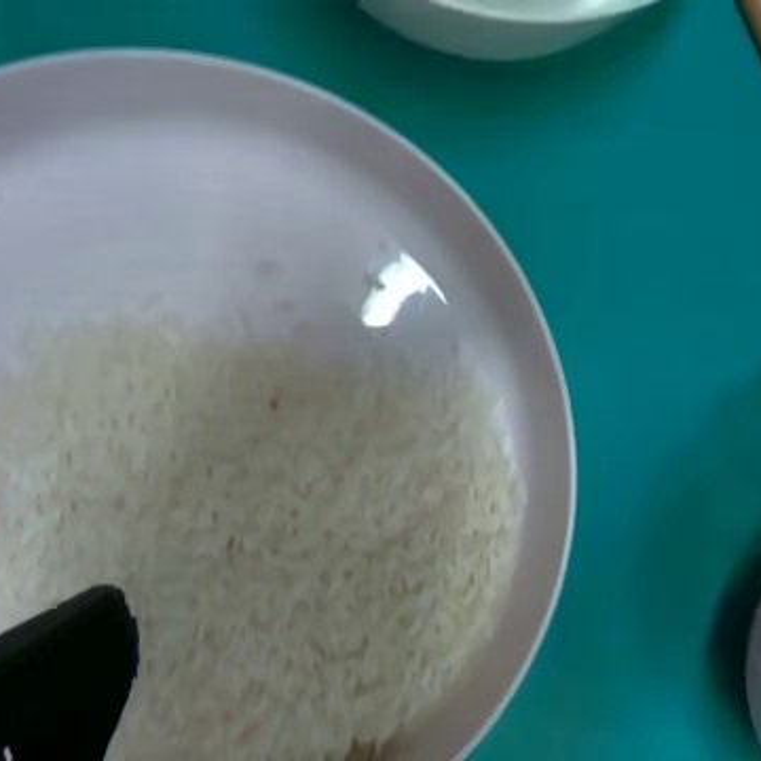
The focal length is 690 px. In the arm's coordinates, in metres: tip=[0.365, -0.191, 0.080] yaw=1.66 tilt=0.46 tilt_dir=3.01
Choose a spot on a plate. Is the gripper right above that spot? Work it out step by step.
Plate: pixel (495, 318)
Where the gripper would land: (428, 515)
Gap right in the image ~ 0.015 m
Gap up in the image ~ 0.049 m
Image right, in the arm's axes = (cos(yaw), sin(yaw)) = (cos(1.66), sin(1.66)) = (-0.089, 0.996)
Image up, in the arm's axes = (-sin(yaw), cos(yaw)) = (-0.996, -0.089)
Move = gap right * image right + gap up * image up = 0.015 * (-0.089, 0.996) + 0.049 * (-0.996, -0.089) = (-0.050, 0.011) m
New position = tip + move = (0.365, -0.191) + (-0.050, 0.011) = (0.315, -0.180) m
Length of the move = sqrt((-0.050)**2 + 0.011**2) = 0.051 m
Lined up (within 0.02 m)? 0.051 >= 0.02, so no
